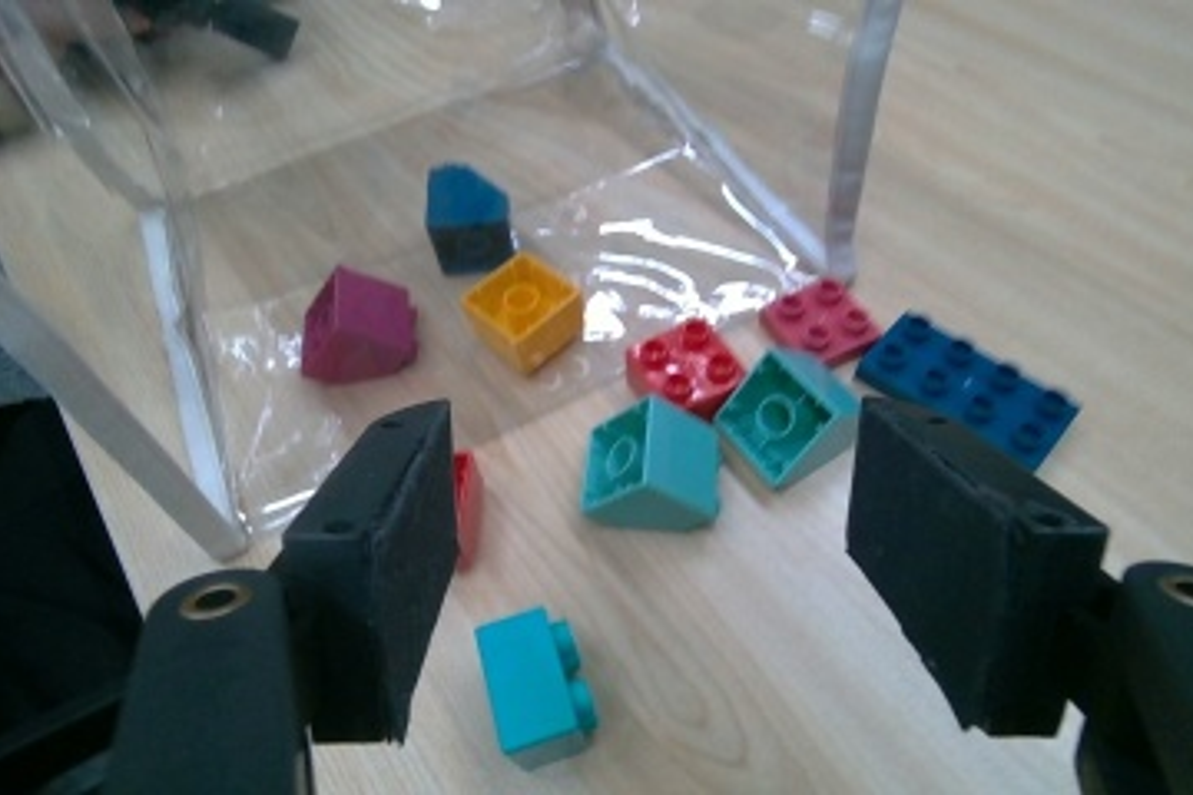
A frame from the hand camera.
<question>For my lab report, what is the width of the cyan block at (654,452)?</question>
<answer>Best guess: 42 millimeters.</answer>
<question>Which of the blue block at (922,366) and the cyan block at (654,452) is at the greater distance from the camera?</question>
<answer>The blue block is further away.</answer>
